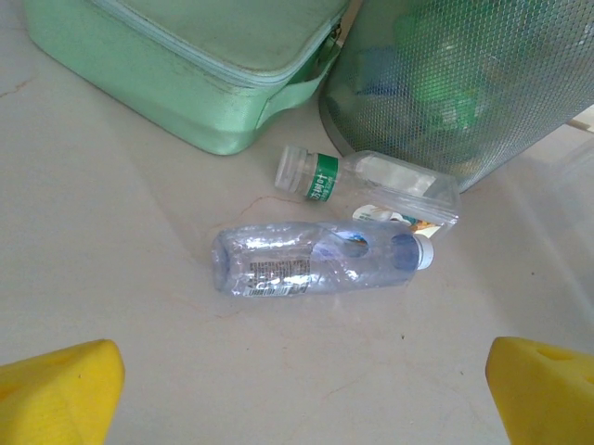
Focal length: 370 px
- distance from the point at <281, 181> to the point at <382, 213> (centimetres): 9.1
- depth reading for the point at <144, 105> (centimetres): 30.3
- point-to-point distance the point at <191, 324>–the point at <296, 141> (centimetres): 21.2
